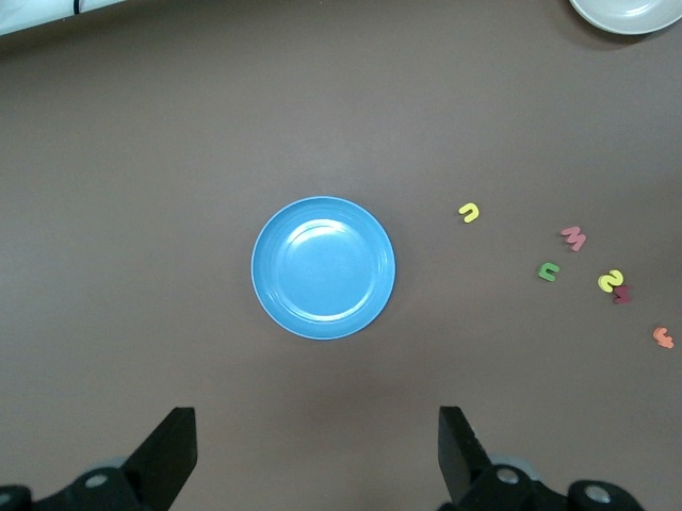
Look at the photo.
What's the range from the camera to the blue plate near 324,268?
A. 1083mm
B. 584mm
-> B. 584mm
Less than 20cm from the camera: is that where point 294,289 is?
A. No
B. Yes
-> A. No
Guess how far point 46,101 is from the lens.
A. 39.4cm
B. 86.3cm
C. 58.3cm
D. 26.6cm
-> C. 58.3cm
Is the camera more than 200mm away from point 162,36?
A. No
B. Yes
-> B. Yes
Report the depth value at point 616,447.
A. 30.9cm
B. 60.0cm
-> B. 60.0cm
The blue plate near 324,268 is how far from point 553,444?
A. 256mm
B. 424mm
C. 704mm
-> B. 424mm
